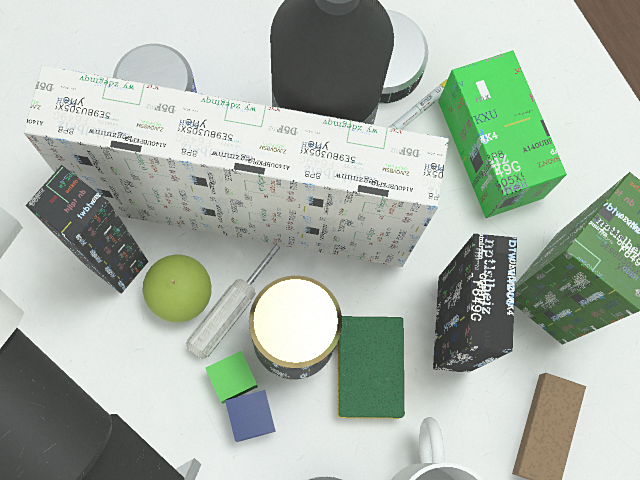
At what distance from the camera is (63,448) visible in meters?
0.403

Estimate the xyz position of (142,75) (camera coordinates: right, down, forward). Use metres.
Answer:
(-0.145, -0.135, 0.773)

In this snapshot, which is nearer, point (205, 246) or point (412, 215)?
point (412, 215)

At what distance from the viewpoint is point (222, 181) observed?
0.699 metres

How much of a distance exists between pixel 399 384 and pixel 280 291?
0.149 m

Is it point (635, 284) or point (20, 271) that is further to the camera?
point (20, 271)

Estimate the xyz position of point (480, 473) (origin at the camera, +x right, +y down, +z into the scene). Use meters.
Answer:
(0.141, 0.205, 0.829)

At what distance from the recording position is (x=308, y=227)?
2.582 ft

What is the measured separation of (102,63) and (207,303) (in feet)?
0.860

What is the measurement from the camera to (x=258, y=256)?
0.867 meters

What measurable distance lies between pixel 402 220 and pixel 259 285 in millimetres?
195

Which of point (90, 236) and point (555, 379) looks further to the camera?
point (555, 379)

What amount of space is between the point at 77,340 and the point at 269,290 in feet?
0.677

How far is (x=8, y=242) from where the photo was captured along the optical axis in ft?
1.371

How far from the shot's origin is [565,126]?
0.907 m

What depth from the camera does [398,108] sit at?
2.970 feet

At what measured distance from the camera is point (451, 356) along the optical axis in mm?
754
